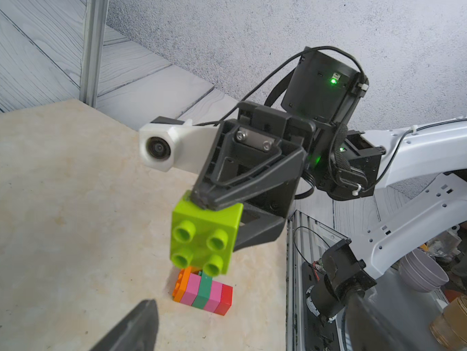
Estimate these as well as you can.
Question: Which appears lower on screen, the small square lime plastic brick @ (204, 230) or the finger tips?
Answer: The finger tips.

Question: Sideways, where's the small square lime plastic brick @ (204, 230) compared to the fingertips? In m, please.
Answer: Left: 0.020 meters.

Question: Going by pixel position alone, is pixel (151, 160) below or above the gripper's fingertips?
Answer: Above.

